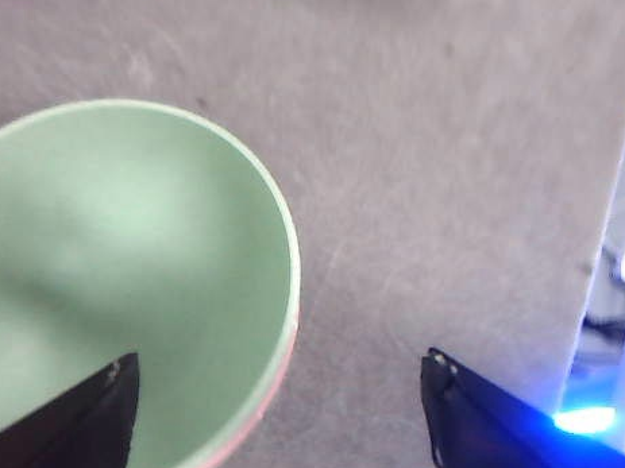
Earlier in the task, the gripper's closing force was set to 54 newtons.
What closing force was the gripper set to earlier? It was set to 54 newtons.
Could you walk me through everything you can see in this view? A pale green bowl with a pinkish outer side sits on a greyish-brown surface at the left, and it looks empty. Two dark gripper fingers reach in from the bottom of the view. At the right edge the surface ends, and a bright blue light glows in the lower corner.
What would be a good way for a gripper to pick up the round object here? Pinch it gently by the rim.
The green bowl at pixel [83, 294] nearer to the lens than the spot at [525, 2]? Yep.
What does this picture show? It shows a robot gripper's dark fingers above a greyish-brown surface with a pale green bowl on it.
